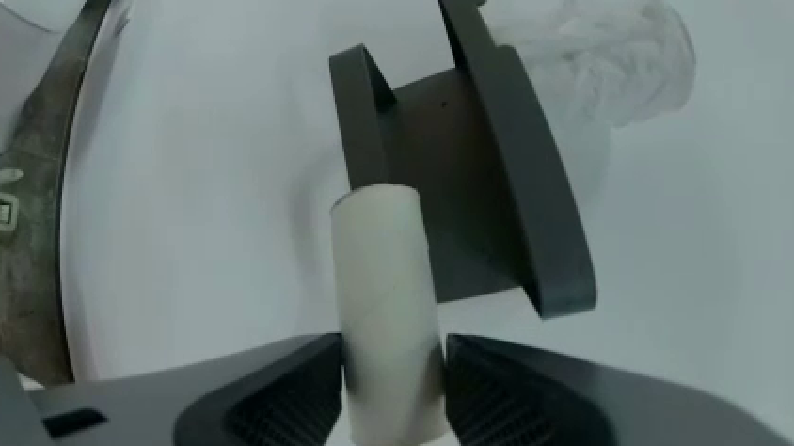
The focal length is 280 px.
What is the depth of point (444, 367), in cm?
9.3
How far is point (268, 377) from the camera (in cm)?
5.6
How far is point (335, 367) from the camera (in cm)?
9.0
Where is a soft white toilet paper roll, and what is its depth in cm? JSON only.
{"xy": [382, 264], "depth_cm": 10.0}
